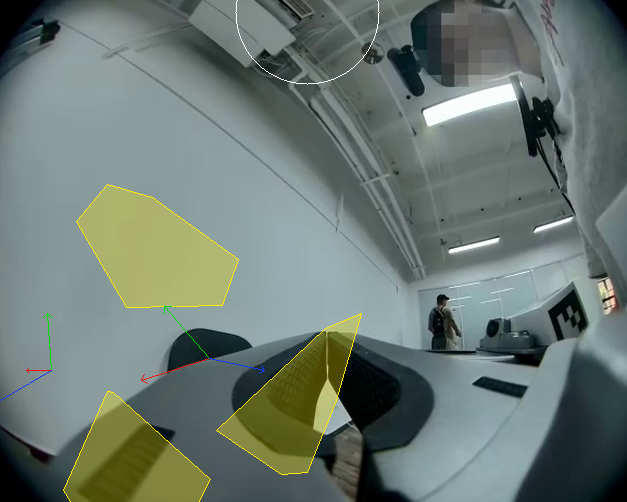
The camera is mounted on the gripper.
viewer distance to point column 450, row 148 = 1.78 m
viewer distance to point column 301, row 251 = 1.26 m
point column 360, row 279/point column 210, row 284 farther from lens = Point column 360, row 279
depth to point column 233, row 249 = 0.87 m
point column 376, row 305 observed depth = 2.14 m
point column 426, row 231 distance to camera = 3.49 m
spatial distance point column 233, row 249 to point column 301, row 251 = 0.53 m
